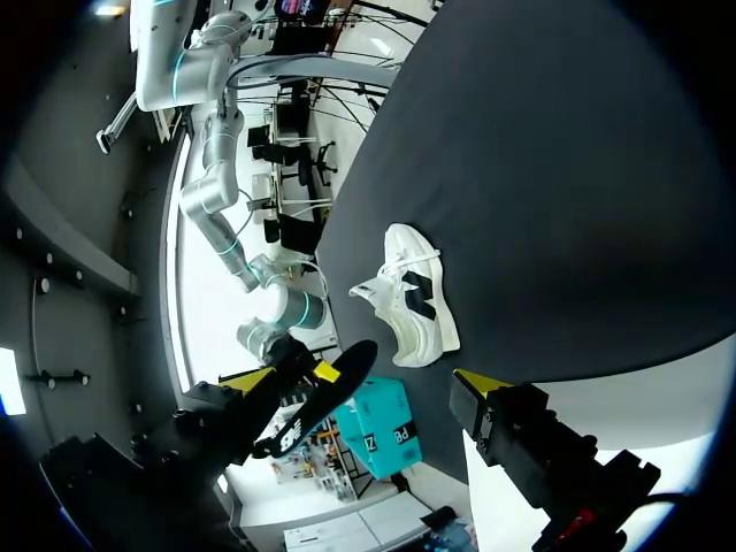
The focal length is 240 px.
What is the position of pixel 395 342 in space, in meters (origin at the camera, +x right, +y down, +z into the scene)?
(0.084, 0.169, 0.668)

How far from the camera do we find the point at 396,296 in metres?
0.427

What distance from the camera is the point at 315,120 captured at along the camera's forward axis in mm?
3710

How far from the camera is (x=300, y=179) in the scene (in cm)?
309.1

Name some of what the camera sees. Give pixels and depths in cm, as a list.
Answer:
- teal box (380,427): 58.8 cm
- sneaker (414,299): 42.3 cm

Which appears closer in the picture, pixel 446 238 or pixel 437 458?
pixel 446 238

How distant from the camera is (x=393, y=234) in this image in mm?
481

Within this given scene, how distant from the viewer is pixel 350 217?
819 mm

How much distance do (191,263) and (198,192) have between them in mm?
3275

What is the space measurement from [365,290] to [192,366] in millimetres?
3504

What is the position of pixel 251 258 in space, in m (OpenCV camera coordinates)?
(-1.759, -0.373, 3.453)

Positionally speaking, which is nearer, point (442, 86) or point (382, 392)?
point (442, 86)

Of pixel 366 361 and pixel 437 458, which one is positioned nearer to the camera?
pixel 366 361

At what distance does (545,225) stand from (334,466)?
352.3 cm

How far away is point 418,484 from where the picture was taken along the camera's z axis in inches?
87.79

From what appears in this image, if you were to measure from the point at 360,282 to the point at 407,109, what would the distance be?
0.560m

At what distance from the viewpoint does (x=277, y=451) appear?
29.4 centimetres

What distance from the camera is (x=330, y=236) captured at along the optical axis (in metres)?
1.071
